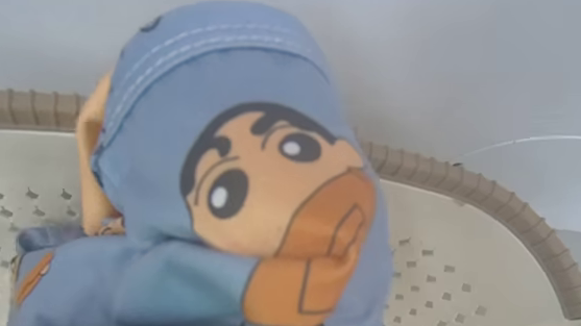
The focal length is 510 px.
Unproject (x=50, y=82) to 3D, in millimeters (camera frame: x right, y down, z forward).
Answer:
(-94, -31, 205)

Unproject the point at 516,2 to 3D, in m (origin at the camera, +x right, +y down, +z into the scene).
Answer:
(0.073, -0.051, 0.169)

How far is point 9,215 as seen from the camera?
201 mm

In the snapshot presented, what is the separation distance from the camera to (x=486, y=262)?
7.92 inches

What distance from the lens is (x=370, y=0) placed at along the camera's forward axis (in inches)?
6.65

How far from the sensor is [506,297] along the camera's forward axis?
0.642ft

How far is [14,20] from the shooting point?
17.4 centimetres

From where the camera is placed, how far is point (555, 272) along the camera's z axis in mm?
181

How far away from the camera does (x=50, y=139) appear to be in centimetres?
17.3

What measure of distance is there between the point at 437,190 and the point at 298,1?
87 mm

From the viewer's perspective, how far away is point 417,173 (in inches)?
7.60

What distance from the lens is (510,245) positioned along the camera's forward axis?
0.629 ft

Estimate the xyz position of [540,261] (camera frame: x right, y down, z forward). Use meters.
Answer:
(0.094, 0.037, 0.184)
